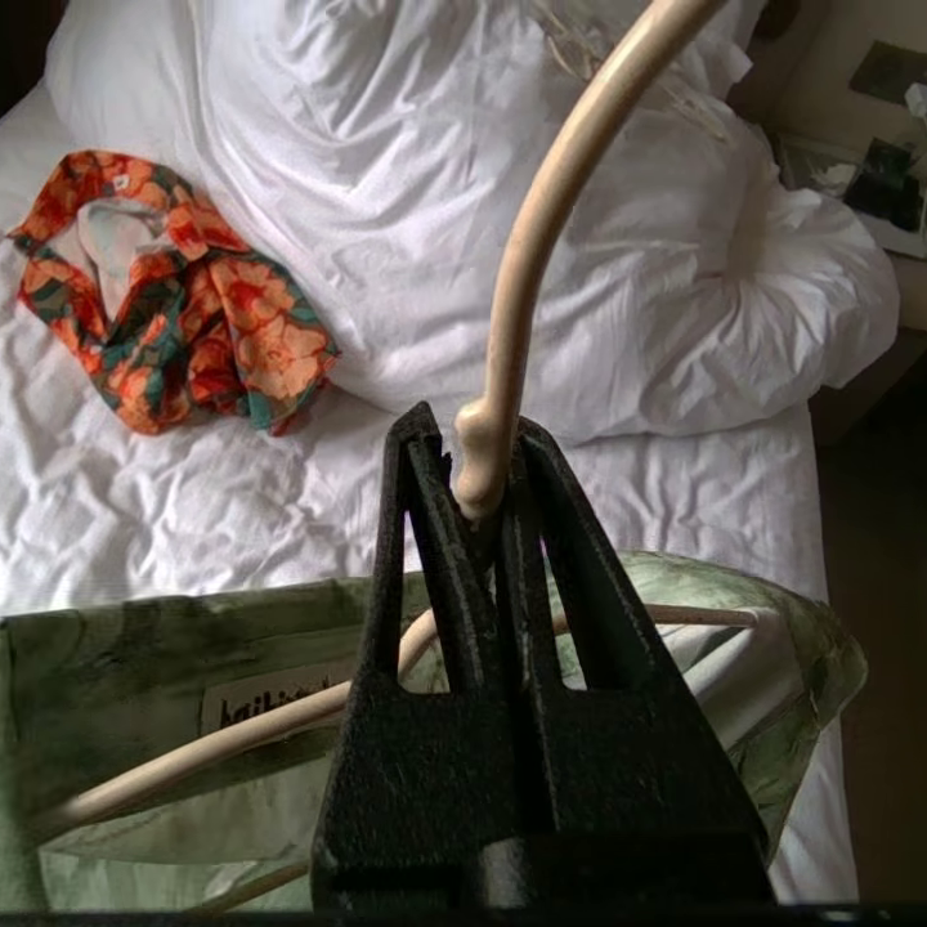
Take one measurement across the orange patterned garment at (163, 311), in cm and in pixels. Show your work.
Actual size ≈ 23.4 cm
Edge pixels: (94, 387), (237, 232)
Size in pixels = √((237 − 94)² + (387 − 232)²) = 211 px
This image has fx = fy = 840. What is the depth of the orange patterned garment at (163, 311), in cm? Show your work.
Distance from the camera = focal length × actual size ÷ size in pixels = 840 × 23.4 ÷ 211 = 93.2 cm
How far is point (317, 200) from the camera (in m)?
0.887
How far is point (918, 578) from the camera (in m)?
1.732
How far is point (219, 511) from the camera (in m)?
0.844
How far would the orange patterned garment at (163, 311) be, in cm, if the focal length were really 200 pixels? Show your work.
Distance from the camera = focal length × actual size ÷ size in pixels = 200 × 23.4 ÷ 211 = 22.2 cm
